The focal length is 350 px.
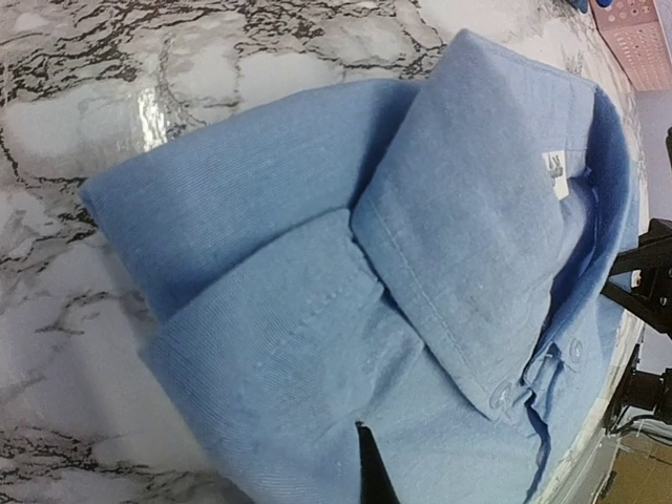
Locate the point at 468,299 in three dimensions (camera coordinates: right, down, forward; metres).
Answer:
(0.039, 0.013, 0.105)

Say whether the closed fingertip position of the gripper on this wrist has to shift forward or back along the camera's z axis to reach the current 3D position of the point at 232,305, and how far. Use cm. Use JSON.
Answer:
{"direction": "back", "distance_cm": 2.1}

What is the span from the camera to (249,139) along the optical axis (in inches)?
2.89

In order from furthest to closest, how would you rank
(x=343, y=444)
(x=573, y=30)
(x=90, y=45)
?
(x=573, y=30) > (x=343, y=444) > (x=90, y=45)

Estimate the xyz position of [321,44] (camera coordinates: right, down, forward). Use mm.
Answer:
(-6, -63, 91)

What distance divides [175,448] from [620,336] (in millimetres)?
489

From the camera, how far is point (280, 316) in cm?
8.0

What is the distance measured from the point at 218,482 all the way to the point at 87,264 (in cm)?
6.8

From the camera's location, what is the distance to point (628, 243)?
0.186 meters

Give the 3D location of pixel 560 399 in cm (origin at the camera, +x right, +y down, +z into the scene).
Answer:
(13.2, 8.5, 17.6)

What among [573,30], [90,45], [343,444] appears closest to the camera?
[90,45]

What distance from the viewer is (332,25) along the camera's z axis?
9.2 centimetres

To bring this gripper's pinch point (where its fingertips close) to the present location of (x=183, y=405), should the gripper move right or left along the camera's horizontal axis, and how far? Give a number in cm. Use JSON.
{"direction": "left", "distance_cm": 3.7}

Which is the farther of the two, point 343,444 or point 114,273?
point 343,444

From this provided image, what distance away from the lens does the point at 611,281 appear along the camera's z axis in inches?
7.98

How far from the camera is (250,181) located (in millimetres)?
74

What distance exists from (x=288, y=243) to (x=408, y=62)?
0.266 ft

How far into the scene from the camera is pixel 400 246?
0.309 feet

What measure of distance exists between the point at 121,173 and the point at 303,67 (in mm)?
57

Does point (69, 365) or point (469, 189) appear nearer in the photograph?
point (69, 365)

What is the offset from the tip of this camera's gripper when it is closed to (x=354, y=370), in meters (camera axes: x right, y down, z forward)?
(0.002, -0.022, 0.002)

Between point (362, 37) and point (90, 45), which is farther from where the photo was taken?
point (362, 37)

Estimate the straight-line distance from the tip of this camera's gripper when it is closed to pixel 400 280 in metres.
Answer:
0.050

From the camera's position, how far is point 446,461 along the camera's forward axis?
0.126 metres

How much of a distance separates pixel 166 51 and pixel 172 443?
0.097 metres

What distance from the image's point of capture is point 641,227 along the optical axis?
40.7cm

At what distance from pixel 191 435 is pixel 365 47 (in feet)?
0.408
